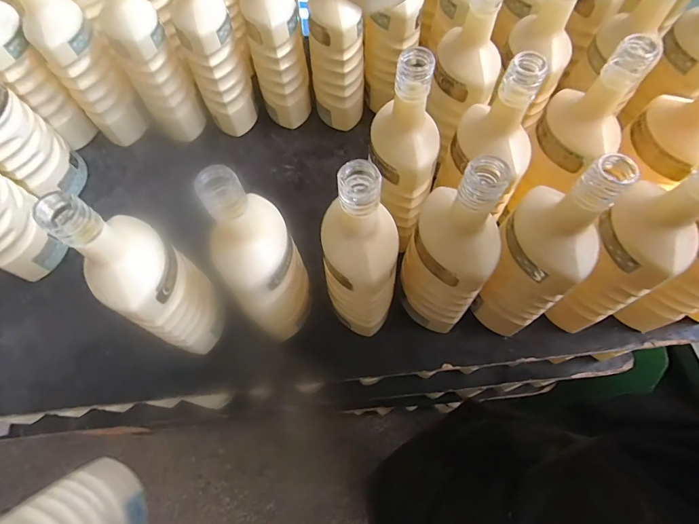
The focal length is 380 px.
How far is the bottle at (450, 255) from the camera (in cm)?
35.4
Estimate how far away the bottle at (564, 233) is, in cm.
36.9
